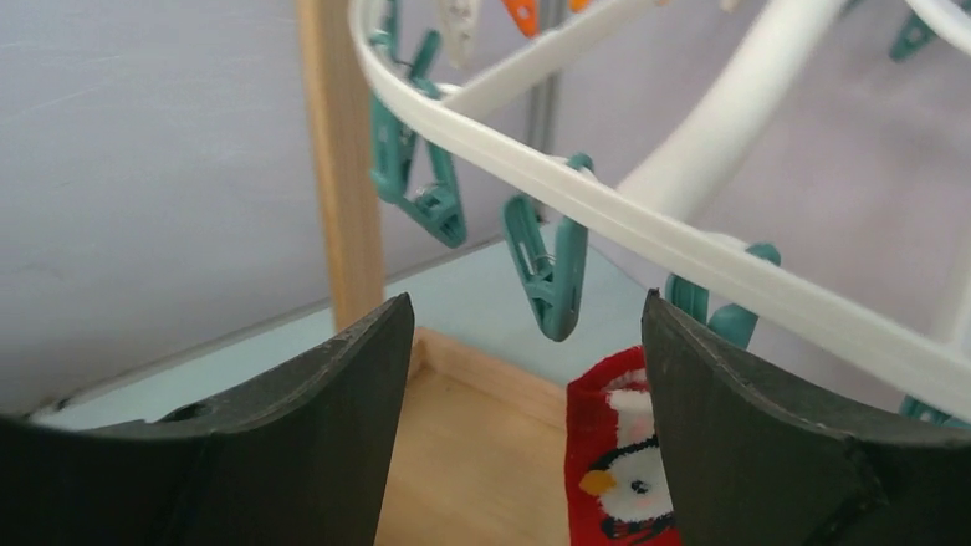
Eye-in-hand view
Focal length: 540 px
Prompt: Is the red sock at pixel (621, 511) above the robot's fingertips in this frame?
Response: No.

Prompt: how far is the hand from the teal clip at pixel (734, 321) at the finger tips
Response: Estimated at 5.7 cm.

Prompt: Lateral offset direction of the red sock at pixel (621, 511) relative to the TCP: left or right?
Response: Right, I think.

